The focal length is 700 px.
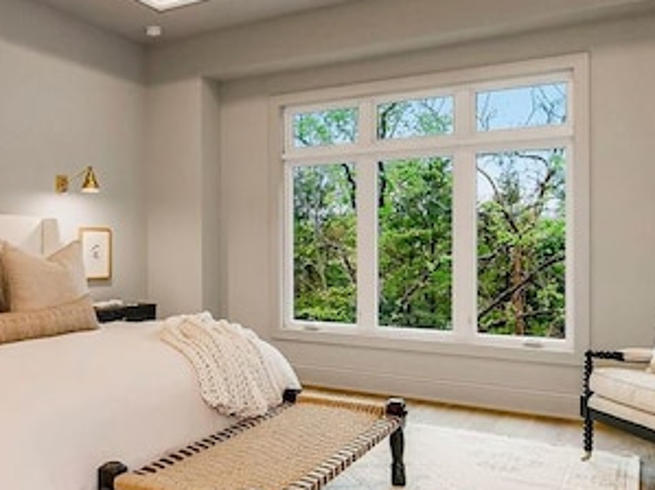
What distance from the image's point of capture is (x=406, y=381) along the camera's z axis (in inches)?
225

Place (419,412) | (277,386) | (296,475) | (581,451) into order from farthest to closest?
1. (419,412)
2. (581,451)
3. (277,386)
4. (296,475)

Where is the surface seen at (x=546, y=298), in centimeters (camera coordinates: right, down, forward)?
(152, 39, 543)

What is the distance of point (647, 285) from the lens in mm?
5077

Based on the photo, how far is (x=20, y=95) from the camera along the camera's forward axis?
4848mm

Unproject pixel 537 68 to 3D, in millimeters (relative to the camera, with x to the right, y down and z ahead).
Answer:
(1435, -1247, 5346)

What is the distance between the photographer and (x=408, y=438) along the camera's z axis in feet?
14.5

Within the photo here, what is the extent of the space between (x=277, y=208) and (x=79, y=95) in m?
1.95

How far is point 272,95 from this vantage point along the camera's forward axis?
6.18 metres

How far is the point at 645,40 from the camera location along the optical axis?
5052 millimetres

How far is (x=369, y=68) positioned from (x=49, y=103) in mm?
2565

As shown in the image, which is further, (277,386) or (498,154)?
(498,154)

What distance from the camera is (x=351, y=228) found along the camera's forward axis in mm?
6054

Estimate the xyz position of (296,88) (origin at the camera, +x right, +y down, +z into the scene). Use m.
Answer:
(-0.29, -1.34, 6.08)

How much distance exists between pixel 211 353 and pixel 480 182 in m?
3.04

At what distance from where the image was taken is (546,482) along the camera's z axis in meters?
3.76

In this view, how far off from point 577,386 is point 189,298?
3.04 meters

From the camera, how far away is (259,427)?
314 centimetres

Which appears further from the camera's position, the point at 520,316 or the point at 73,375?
the point at 520,316

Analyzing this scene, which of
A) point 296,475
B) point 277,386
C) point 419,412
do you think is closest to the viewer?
point 296,475

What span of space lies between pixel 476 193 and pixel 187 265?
8.00 feet

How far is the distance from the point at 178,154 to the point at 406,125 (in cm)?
196

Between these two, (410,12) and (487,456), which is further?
(410,12)
